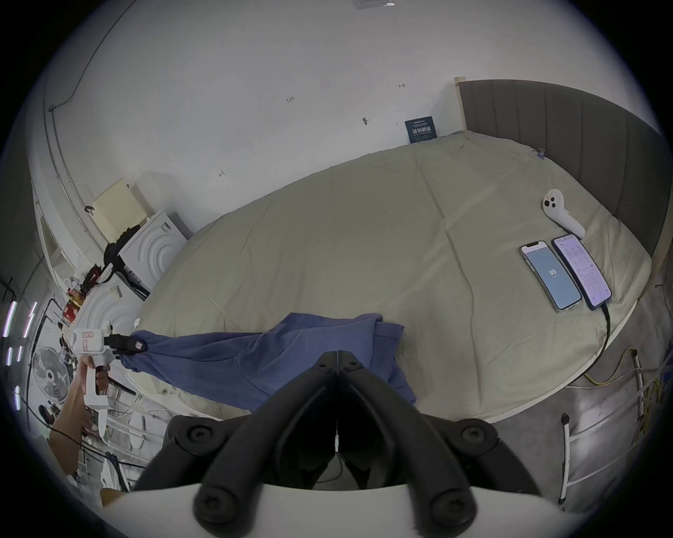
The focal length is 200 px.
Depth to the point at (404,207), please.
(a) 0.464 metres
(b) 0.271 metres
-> a
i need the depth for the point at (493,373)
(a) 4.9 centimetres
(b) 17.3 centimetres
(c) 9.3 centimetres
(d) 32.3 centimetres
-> b
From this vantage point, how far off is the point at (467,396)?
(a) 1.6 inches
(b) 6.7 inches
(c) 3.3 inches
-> b
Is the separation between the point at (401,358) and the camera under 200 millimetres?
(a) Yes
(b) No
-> b
